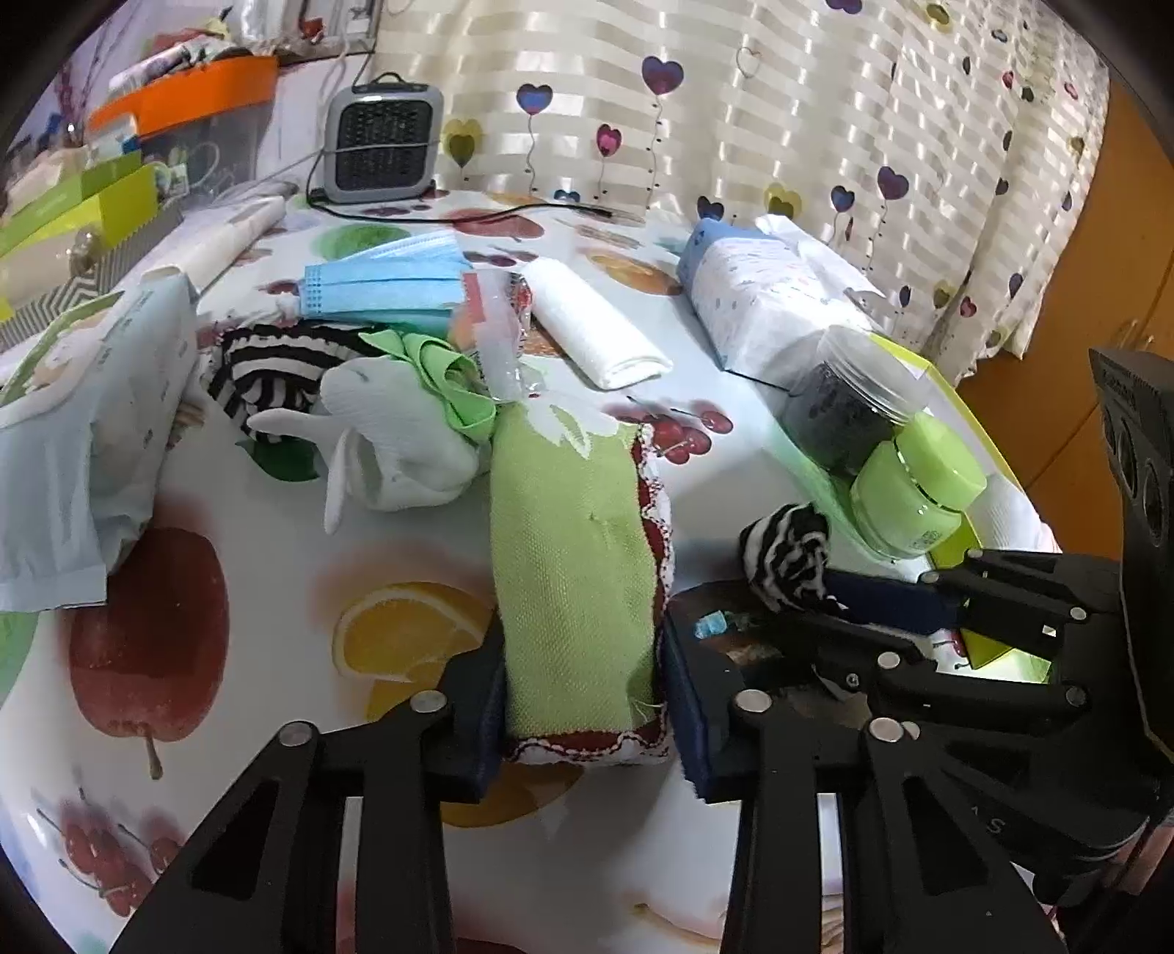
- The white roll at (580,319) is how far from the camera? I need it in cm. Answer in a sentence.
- The white roll at (580,319) is at a depth of 21.2 centimetres.
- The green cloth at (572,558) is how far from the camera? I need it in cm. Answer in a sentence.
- The green cloth at (572,558) is at a depth of 10.2 centimetres.
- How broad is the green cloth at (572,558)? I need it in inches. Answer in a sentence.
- Width-wise, the green cloth at (572,558) comes in at 1.5 inches.
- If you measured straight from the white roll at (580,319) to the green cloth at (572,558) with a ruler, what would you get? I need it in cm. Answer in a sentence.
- The 3D distance between the white roll at (580,319) and the green cloth at (572,558) comes to 15.0 centimetres.
